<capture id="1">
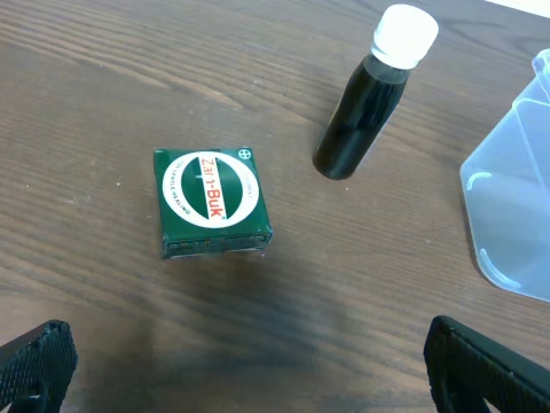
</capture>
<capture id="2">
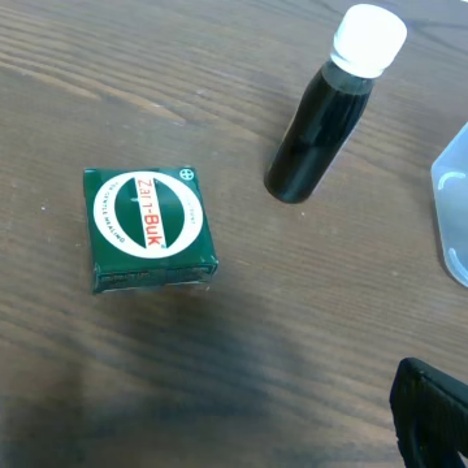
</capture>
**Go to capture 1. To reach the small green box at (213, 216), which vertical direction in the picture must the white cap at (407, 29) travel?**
Down

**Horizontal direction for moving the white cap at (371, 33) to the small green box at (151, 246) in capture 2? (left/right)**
Left

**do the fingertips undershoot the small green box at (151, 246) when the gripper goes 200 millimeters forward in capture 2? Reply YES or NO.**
NO

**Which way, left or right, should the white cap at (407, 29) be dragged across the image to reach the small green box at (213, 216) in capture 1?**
Left

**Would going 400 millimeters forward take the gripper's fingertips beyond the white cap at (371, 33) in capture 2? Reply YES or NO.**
YES

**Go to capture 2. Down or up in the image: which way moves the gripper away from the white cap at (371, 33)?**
Down

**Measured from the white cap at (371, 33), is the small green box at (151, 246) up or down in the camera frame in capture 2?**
Down

